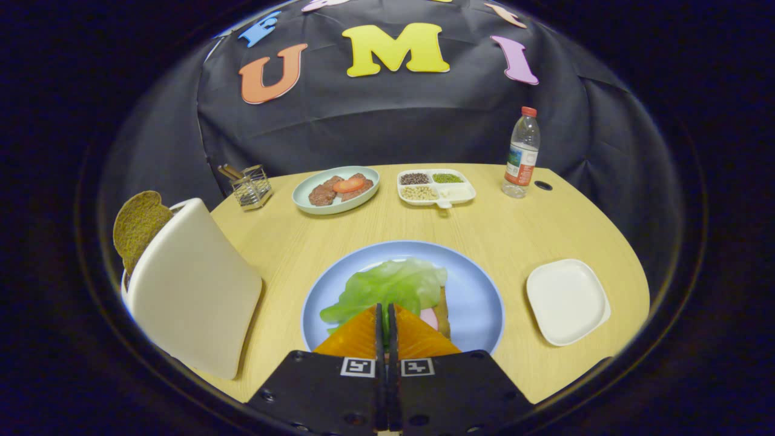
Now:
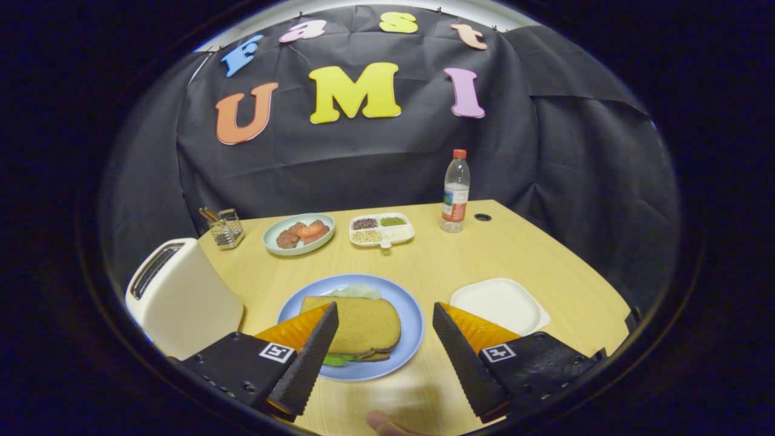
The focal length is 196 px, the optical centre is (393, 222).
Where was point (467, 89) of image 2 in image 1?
[517, 56]
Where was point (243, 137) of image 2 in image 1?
[270, 95]
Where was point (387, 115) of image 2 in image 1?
[435, 71]
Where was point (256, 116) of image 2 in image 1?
[285, 75]
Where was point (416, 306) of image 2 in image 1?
[493, 287]
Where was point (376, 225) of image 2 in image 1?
[428, 181]
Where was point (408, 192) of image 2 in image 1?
[460, 151]
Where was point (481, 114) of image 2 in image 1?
[534, 81]
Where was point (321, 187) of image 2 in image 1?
[361, 141]
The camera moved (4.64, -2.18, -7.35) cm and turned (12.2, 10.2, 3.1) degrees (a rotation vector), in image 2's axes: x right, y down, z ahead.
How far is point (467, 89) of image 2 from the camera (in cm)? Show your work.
In image 1: (517, 56)
Lens distortion: too large to triangulate
Estimated depth ≈ 61.0 cm
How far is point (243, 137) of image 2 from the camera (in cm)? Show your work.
In image 1: (270, 95)
Lens distortion: too large to triangulate
Estimated depth ≈ 54.7 cm
